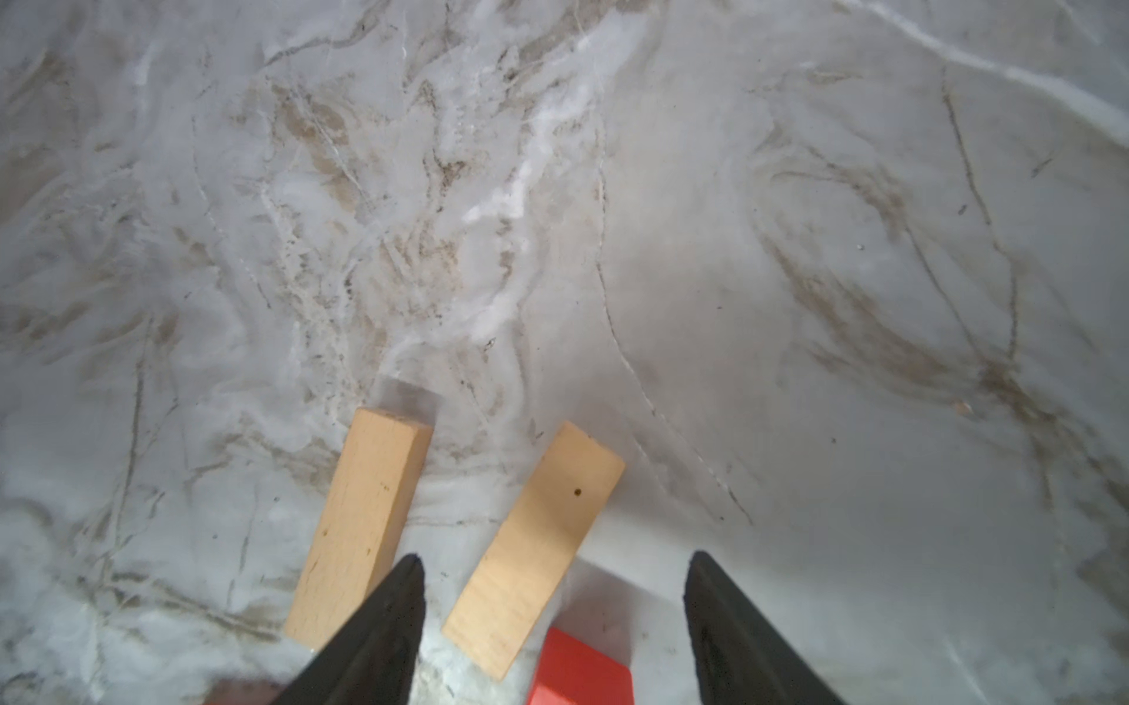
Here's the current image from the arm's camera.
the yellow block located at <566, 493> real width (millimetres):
25
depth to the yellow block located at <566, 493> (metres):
0.13
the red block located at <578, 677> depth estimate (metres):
0.12
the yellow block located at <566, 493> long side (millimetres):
76
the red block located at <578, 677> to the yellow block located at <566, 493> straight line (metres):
0.05
